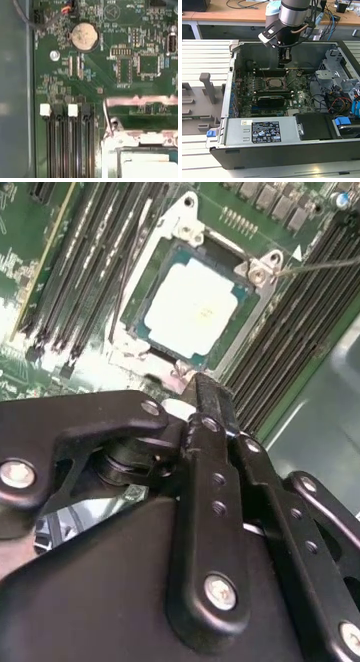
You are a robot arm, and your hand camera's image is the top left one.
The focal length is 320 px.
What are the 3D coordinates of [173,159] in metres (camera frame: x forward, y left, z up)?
(0.238, -0.065, -0.054)

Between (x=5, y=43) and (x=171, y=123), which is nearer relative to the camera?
(x=5, y=43)

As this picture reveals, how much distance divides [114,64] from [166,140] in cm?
7.1

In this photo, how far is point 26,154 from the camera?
25.0 cm

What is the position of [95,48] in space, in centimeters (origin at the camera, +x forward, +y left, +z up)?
(24.7, -0.6, 3.1)

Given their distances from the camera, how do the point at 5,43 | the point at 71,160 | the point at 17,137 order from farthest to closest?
the point at 71,160 > the point at 17,137 > the point at 5,43

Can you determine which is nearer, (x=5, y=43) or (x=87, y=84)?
(x=5, y=43)

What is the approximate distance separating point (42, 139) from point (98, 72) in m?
0.07

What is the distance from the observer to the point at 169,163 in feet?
0.77

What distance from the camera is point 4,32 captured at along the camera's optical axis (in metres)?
0.21

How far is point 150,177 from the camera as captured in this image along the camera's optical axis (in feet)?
0.79

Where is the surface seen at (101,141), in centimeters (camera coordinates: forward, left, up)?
(25.0, -1.0, -4.1)

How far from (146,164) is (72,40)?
11.0 centimetres

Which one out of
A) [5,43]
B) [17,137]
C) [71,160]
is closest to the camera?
[5,43]

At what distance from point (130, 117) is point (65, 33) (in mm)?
82

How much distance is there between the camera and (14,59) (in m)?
0.22

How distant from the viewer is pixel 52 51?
0.25 m

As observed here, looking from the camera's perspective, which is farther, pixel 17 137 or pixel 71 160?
pixel 71 160

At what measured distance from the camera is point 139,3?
240mm

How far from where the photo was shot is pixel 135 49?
24.2cm

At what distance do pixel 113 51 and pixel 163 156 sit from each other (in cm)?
8.9

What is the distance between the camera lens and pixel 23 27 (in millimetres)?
240

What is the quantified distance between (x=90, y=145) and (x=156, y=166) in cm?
5.4
